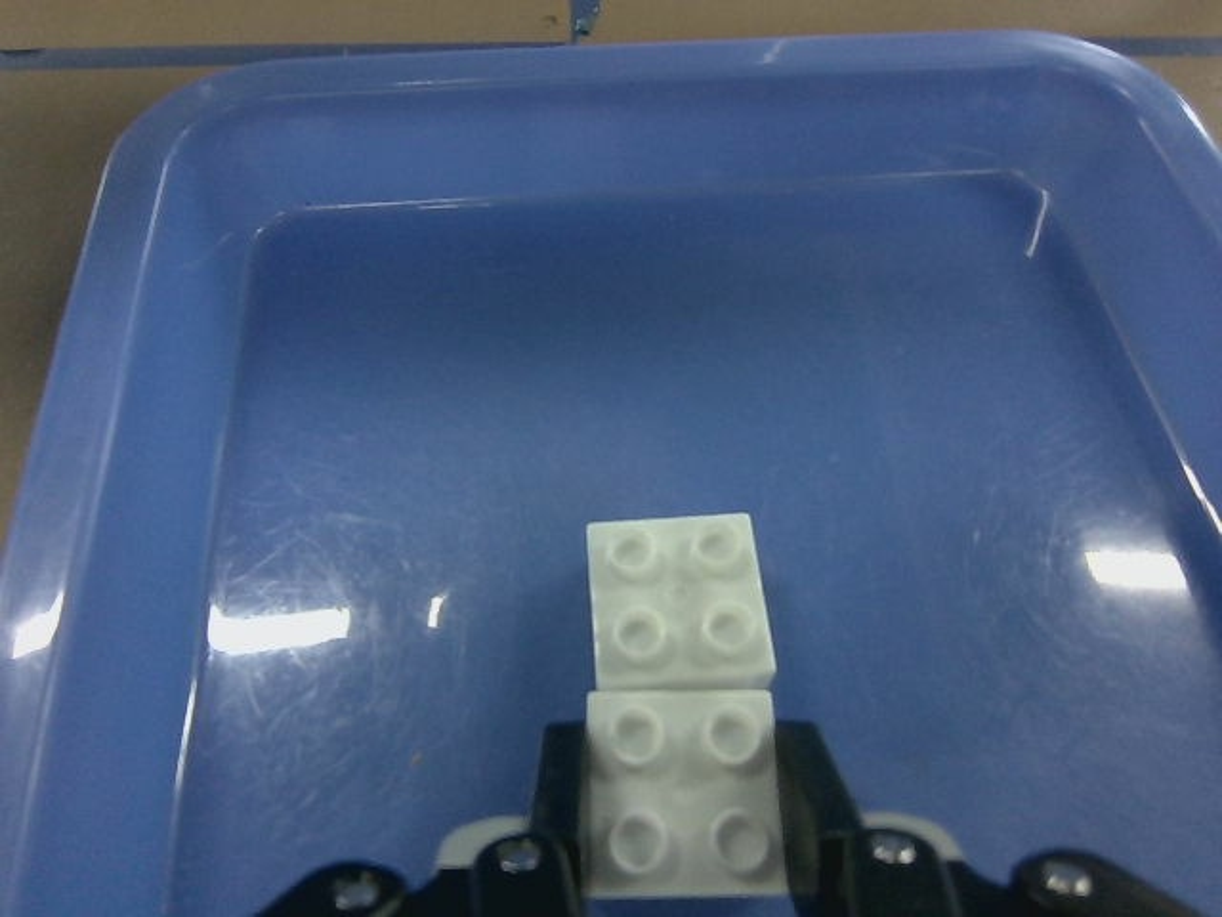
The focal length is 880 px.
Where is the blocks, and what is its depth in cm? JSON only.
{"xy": [682, 598], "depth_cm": 16.0}
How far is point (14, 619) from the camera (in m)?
0.15
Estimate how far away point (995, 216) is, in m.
0.24
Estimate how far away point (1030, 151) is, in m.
0.24
